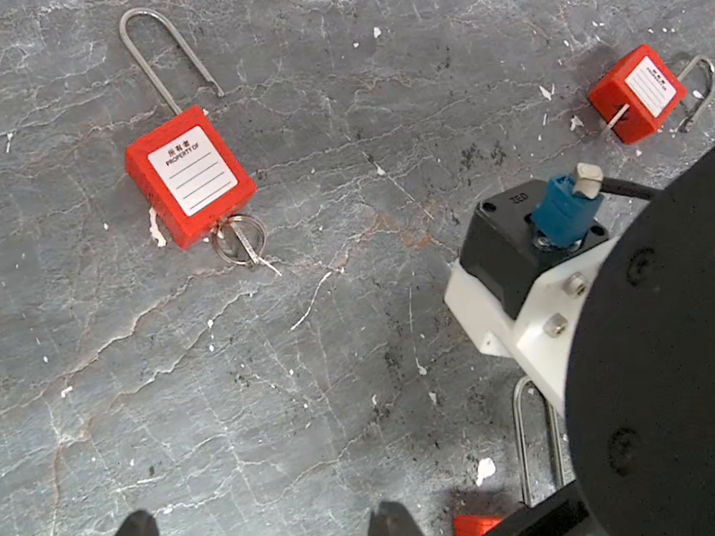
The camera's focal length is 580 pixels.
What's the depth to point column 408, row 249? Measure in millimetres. 296 mm.
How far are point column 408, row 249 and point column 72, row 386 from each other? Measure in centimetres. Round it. 17 cm.
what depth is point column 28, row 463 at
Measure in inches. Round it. 8 in.
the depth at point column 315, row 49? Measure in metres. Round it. 0.30 m.
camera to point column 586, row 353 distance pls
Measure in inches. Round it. 5 in.
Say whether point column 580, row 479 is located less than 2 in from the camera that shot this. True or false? False.
